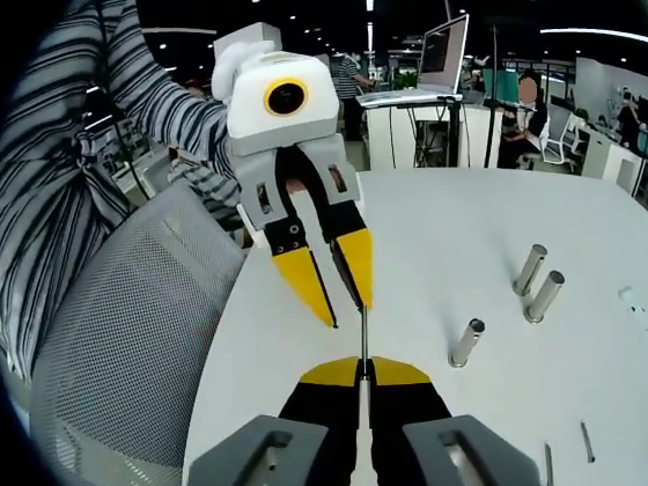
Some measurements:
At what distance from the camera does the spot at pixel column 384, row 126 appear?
184.8 centimetres
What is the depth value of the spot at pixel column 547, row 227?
29.3 centimetres
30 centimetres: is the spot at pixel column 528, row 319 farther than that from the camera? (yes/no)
no
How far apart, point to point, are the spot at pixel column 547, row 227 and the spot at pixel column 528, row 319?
23.0 centimetres
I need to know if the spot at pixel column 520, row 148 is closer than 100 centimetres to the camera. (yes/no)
no
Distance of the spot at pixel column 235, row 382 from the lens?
20.4 centimetres
